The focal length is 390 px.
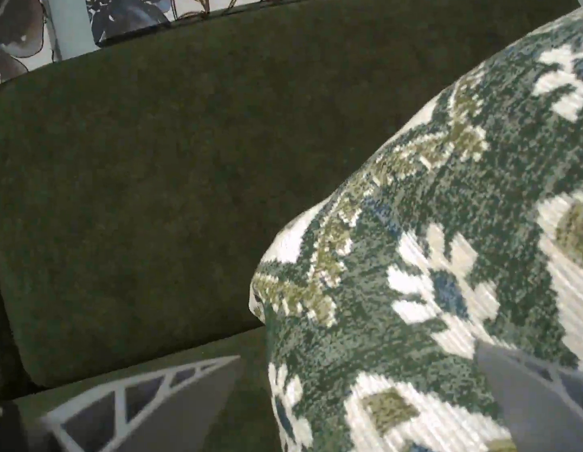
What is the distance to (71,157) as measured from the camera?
51.7cm

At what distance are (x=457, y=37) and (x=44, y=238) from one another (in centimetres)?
61.9

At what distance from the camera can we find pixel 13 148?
0.539m

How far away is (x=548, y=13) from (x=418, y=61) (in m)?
0.263

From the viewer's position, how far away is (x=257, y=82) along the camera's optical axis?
0.526m

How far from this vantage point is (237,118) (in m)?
0.513

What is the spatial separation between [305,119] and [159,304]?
29.1 centimetres

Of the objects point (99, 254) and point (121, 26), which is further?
point (121, 26)

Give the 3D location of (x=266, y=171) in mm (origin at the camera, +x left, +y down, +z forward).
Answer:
(32, -68, 497)

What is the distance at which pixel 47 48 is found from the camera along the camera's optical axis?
33.40 inches

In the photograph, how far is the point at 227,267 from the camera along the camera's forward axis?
0.484m

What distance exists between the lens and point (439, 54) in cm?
52.3

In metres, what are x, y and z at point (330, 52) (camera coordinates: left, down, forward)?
(-0.048, -0.238, 0.534)

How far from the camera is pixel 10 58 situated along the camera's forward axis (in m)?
0.843

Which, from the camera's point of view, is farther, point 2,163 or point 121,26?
point 121,26

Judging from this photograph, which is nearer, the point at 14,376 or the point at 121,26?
the point at 14,376

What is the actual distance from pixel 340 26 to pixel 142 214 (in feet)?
1.207

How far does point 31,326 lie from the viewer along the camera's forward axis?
0.506 metres

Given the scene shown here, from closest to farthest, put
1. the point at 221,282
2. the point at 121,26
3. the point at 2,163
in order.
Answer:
1. the point at 221,282
2. the point at 2,163
3. the point at 121,26

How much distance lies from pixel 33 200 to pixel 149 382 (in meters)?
0.531

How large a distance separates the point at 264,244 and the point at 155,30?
0.638 meters

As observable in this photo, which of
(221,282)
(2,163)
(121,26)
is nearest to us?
(221,282)

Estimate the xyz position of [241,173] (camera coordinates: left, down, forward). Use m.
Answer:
(0.063, -0.065, 0.497)
